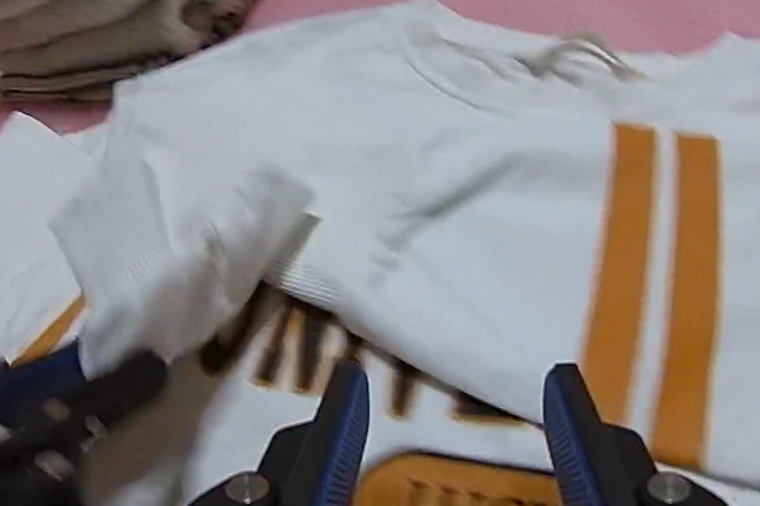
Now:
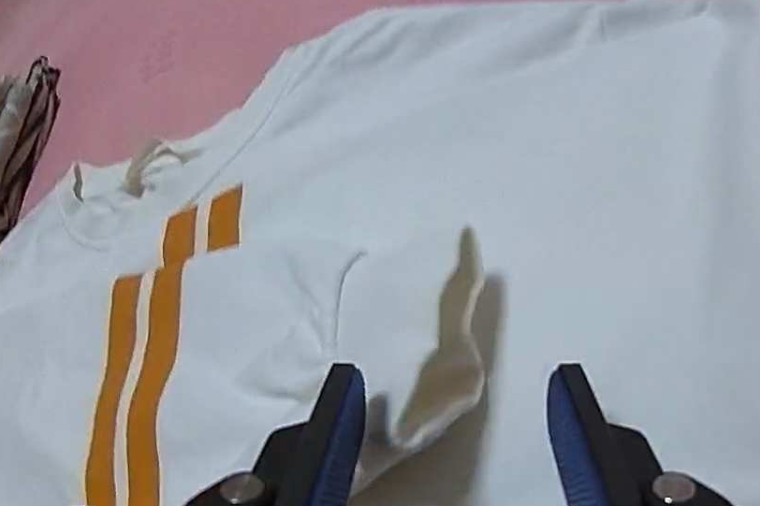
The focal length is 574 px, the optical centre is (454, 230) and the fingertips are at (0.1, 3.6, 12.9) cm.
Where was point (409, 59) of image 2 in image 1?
out of view
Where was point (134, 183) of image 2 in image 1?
[542, 62]
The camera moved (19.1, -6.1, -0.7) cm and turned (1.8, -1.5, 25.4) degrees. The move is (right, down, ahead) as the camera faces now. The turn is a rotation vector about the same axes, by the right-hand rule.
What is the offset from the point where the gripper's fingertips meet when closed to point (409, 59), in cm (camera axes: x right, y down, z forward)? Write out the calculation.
In image 1: out of view, so can't triangulate
Depth ≈ 23.9 cm
Right of the camera ≈ -1.9 cm
Down from the camera ≈ -7.4 cm
From the fingertips = (right, down, depth) − fingertips = (-1.9, -7.4, 23.9) − (0.1, 3.6, 12.9) = (-2.0, -11.0, 11.0) cm
Would the fingertips close on that exact spot? no
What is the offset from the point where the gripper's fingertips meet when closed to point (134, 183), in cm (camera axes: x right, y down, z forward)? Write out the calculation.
In image 1: (542, 62)
Lens distortion: too large to triangulate
Depth ≈ 28.2 cm
Right of the camera ≈ -17.8 cm
Down from the camera ≈ -2.6 cm
From the fingertips = (right, down, depth) − fingertips = (-17.8, -2.6, 28.2) − (0.1, 3.6, 12.9) = (-17.9, -6.2, 15.3) cm
Would the fingertips close on that exact spot? no
